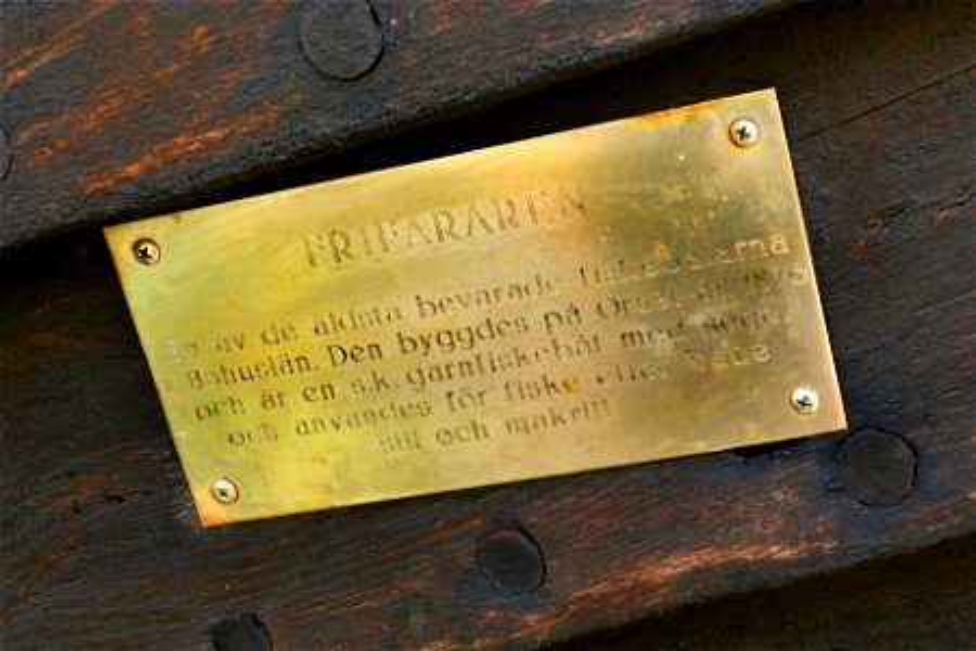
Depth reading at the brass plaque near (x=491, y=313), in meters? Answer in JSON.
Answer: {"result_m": 0.466}
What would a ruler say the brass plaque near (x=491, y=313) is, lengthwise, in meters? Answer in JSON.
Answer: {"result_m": 0.175}
